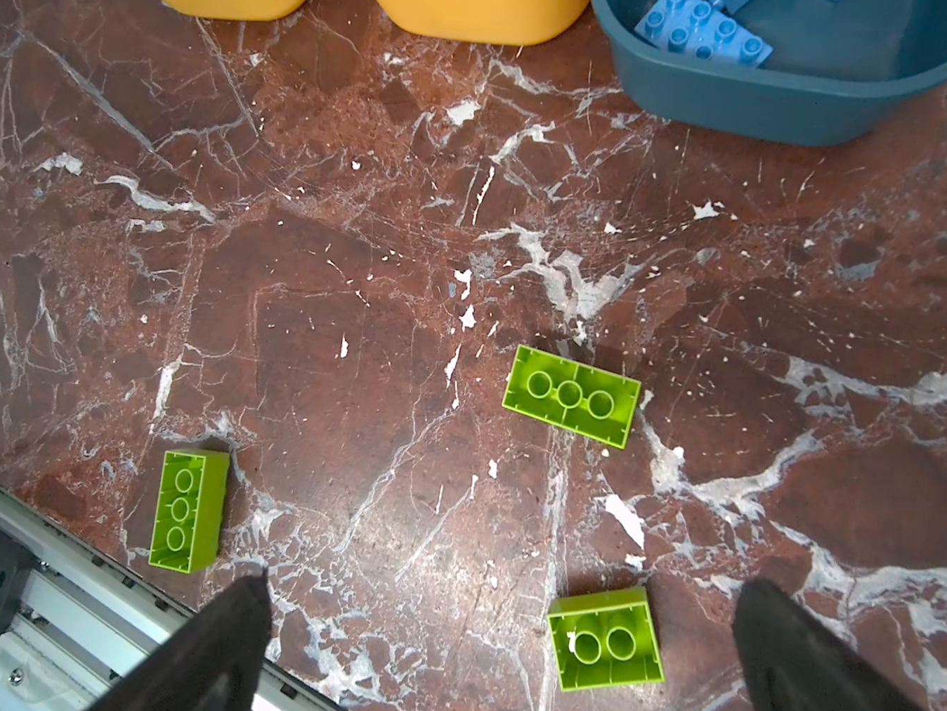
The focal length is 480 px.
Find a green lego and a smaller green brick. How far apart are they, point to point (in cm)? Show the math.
Green lego: pixel (192, 490), depth ≈ 29.2 cm
Smaller green brick: pixel (566, 393), depth ≈ 24.5 cm
Difference in the image plane ≈ 23.1 cm
Depth difference = 29.2 - 24.5 = 4.7 cm
Straight-line distance = √(difference in the image plane² + depth difference²) = √(23.1² + 4.7²) = 23.6 cm
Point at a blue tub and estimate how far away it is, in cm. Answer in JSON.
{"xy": [927, 10], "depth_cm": 23.3}
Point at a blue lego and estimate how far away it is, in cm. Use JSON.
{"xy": [683, 24], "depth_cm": 25.1}
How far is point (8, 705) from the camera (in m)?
0.325
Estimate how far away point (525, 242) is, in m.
0.279
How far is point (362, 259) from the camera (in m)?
0.305
